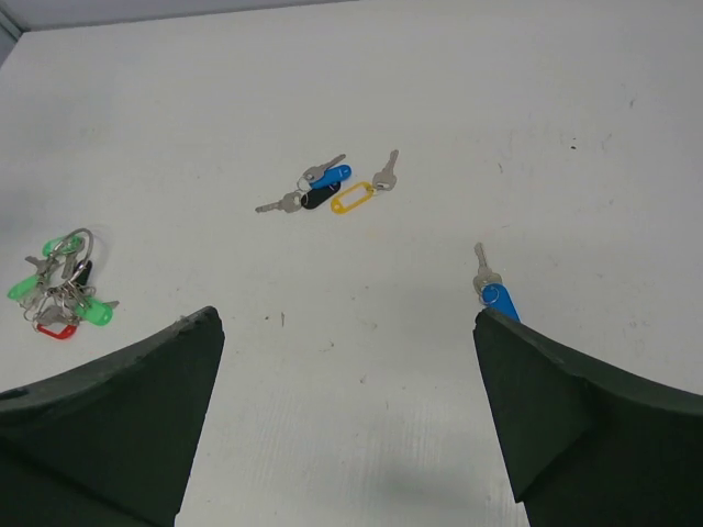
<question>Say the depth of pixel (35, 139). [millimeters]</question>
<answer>608</answer>
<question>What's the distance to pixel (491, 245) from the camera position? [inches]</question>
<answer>15.7</answer>
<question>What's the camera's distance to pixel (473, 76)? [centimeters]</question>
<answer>49.3</answer>
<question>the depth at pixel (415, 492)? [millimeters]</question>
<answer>326</answer>
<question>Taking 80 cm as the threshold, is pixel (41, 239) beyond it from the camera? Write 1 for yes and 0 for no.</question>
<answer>0</answer>
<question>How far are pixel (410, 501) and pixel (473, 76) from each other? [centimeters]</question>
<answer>44.5</answer>
